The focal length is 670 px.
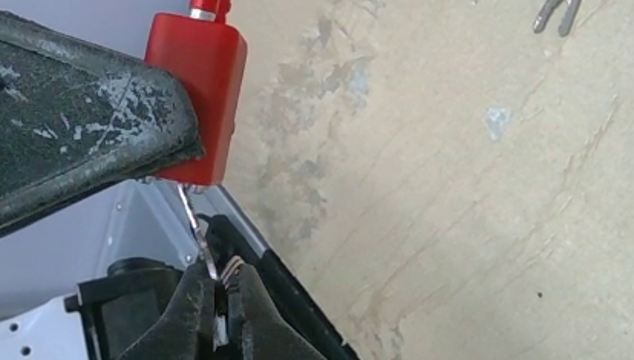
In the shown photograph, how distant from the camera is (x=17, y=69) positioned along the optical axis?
0.367ft

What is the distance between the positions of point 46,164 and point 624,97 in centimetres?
27.0

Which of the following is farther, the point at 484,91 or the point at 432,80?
the point at 432,80

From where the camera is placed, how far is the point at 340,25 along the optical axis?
454 millimetres

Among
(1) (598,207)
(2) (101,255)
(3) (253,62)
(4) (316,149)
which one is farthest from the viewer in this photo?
(2) (101,255)

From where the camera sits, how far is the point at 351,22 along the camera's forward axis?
447mm

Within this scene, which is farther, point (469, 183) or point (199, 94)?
point (469, 183)

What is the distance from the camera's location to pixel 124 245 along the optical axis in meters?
0.726

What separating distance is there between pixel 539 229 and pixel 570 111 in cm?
5.8

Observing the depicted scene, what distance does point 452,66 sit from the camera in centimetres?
38.3

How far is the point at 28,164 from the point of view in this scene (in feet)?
0.371

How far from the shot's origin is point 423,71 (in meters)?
0.398

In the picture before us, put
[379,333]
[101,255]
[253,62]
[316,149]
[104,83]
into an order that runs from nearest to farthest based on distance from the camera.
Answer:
[104,83] → [379,333] → [316,149] → [253,62] → [101,255]

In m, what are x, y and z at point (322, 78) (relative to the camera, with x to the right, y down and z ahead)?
(0.002, -0.070, 0.469)

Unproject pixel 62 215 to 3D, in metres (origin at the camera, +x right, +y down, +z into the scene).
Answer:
(-0.286, 0.039, 0.716)

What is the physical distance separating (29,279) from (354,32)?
0.511m

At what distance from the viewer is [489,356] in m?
0.364

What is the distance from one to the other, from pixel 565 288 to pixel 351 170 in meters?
0.161

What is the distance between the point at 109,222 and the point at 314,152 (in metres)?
0.373

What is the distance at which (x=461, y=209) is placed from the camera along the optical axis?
37.7cm

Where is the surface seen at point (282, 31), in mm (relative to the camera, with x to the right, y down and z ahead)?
(-27, -111, 503)

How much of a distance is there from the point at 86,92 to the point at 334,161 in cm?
35.2

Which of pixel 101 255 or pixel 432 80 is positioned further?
pixel 101 255
